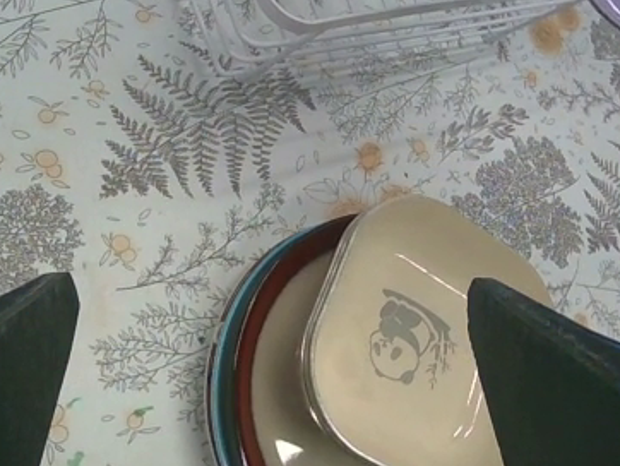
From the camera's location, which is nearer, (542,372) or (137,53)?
(542,372)

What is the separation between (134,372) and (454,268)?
0.191 meters

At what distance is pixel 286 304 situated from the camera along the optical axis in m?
0.366

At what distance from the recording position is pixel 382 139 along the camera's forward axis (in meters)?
0.468

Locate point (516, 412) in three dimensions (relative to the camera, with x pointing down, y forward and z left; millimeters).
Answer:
(32, 124, -37)

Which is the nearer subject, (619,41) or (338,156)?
(338,156)

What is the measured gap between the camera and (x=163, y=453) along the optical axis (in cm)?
35.3

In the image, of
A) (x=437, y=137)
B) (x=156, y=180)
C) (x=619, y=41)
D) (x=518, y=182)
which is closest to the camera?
(x=156, y=180)

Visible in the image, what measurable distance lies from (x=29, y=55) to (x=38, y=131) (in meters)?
0.043

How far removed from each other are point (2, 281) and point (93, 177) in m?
0.073

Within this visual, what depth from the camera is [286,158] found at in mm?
426

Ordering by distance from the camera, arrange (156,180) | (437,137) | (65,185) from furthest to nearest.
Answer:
(437,137) > (156,180) > (65,185)

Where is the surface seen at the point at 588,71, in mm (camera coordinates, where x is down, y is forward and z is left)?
(-143, 600, -246)

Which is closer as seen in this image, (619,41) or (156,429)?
(156,429)

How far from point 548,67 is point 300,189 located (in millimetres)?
279

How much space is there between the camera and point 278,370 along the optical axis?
1.186 ft

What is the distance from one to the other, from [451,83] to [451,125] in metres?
0.035

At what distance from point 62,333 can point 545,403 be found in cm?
9.5

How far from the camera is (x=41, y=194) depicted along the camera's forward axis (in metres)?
0.346

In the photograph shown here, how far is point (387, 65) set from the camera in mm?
484

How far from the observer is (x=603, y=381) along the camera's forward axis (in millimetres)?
92

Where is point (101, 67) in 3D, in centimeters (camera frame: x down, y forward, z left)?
(-9.5, 37.6, 11.9)

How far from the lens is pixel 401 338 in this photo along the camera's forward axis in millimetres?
386
